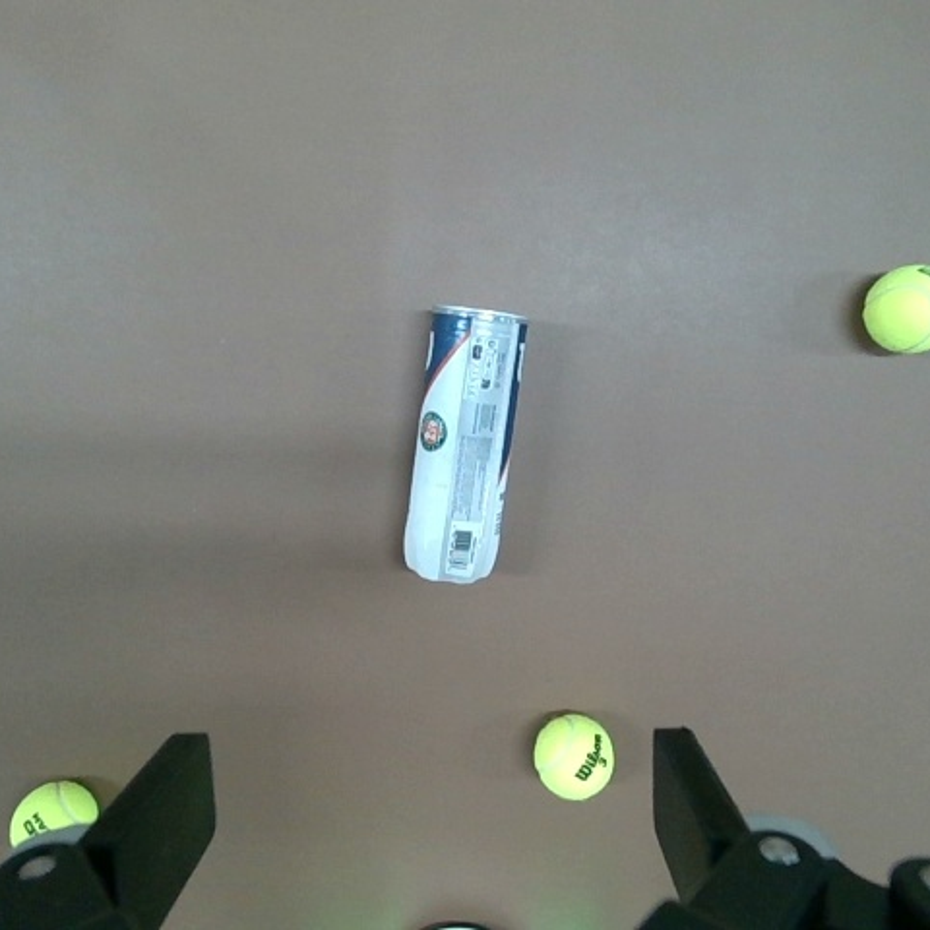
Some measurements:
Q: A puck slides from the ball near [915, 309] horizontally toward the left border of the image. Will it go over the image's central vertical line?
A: yes
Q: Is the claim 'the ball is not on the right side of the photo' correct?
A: no
